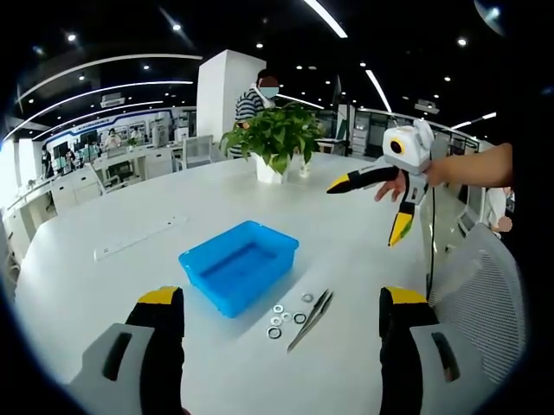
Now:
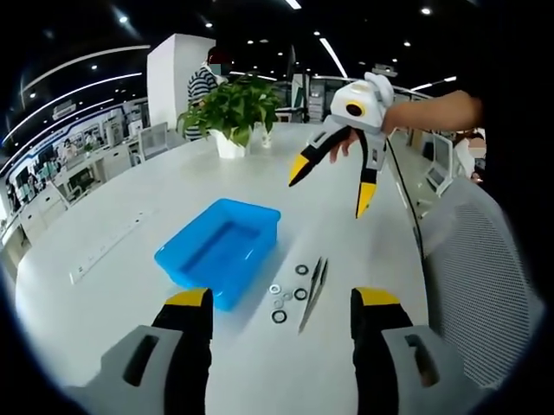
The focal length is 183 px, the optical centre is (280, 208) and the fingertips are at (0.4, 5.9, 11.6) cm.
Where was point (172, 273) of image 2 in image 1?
[192, 276]
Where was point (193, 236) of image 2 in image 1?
[217, 248]
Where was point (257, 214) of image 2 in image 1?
[278, 240]
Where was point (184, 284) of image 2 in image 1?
[201, 287]
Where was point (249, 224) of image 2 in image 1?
[269, 247]
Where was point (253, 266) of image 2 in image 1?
[263, 285]
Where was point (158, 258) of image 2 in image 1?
[182, 260]
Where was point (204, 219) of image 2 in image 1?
[231, 235]
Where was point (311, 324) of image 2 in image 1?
[302, 346]
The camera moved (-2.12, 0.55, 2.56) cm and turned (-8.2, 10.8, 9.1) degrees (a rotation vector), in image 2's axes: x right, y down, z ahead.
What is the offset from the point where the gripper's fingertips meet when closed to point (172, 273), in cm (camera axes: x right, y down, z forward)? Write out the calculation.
Match in image 1: (192, 276)
Lens distortion: too large to triangulate
Depth ≈ 18.4 cm
Right of the camera ≈ -13.1 cm
Down from the camera ≈ 7.9 cm
From the fingertips = (right, down, depth) - fingertips = (-13.1, 7.9, 18.4) - (0.4, 5.9, 11.6) = (-13.5, 2.0, 6.8) cm
Between the fingers? no
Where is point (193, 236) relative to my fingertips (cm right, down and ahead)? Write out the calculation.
Match in image 1: (217, 248)
Lens distortion: too large to triangulate
Depth ≈ 26.4 cm
Right of the camera ≈ -13.8 cm
Down from the camera ≈ 4.5 cm
From the fingertips = (right, down, depth) - fingertips = (-13.8, 4.5, 26.4) - (0.4, 5.9, 11.6) = (-14.2, -1.4, 14.8) cm
Between the fingers? no
